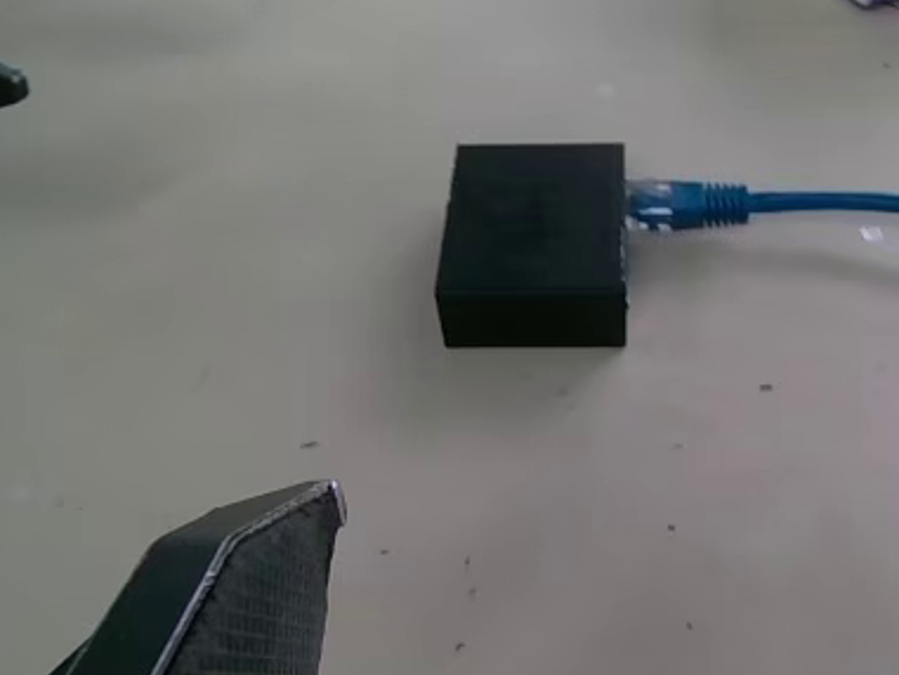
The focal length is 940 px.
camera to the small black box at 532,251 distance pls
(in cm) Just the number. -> 21.2
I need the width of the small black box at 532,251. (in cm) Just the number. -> 4.1
